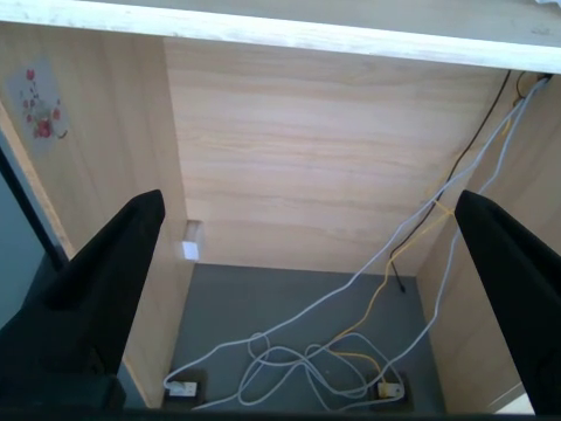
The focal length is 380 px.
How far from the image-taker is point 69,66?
1.356 ft

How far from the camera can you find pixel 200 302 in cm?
122.8

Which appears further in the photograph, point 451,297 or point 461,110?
point 451,297

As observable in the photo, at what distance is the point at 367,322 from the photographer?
121.0cm

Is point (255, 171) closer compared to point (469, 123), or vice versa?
point (469, 123)

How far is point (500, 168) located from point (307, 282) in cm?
65.8

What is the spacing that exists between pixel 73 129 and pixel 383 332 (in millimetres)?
1041

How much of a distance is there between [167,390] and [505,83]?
3.583ft

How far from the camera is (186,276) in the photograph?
3.928 ft

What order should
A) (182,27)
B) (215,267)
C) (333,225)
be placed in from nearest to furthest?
1. (182,27)
2. (333,225)
3. (215,267)

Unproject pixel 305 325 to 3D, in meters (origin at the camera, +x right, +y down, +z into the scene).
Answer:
(0.079, 0.350, 1.193)

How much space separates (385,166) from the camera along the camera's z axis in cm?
101.0

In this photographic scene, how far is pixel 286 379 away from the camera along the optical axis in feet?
3.585

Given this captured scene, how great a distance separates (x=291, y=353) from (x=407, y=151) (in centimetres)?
64.5

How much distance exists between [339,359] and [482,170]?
643 mm

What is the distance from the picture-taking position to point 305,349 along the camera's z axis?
1146 millimetres

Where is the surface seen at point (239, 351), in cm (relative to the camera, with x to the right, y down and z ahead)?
(-11.7, 40.7, 113.6)

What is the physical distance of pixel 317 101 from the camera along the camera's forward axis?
88.5 cm

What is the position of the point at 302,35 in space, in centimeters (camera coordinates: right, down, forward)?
(1.3, -10.3, 23.5)

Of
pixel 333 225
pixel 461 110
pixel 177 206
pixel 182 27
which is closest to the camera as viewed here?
pixel 182 27

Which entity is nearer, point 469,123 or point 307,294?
point 469,123

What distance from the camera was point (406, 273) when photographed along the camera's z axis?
1.305 meters

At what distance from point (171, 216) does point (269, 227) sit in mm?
322
